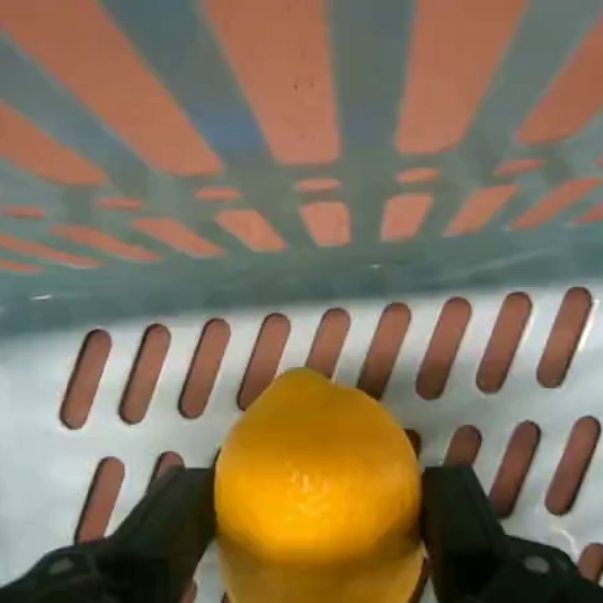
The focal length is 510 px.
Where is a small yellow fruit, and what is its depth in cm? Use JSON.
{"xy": [317, 490], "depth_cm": 11.3}
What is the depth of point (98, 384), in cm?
18.4
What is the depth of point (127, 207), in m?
0.106
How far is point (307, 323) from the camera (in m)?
0.183
